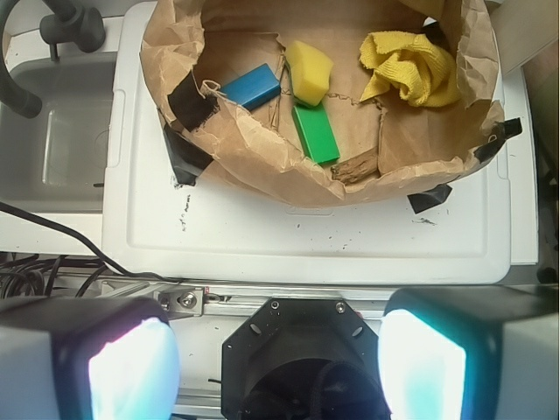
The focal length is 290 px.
**Question:** The green sponge at <316, 133> — depth? A rough figure will do.
**Answer:** About 27 centimeters.

**Question:** I'm wondering whether the green sponge at <316, 133> is less wide than 1 centimeter. Reply YES or NO.
**Answer:** NO.

**Question:** Can you estimate how long the green sponge at <316, 133> is? A rough figure will do.
**Answer:** About 6 centimeters.

**Question:** Which has the larger distance to the camera, the grey sink at <52, 141> or the white tray at <263, 237>?
**Answer:** The grey sink.

**Question:** Give an estimate of the distance between the white tray at <263, 237> and the yellow sponge at <311, 72>. A rough figure will do.
**Answer:** About 15 centimeters.

